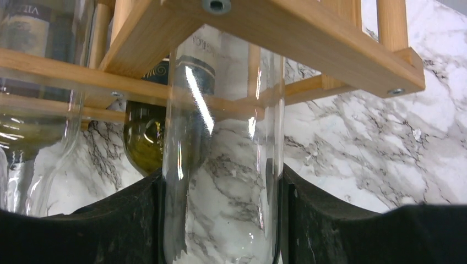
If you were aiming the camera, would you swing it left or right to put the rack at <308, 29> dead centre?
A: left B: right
B
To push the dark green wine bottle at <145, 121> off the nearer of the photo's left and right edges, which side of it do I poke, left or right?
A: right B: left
A
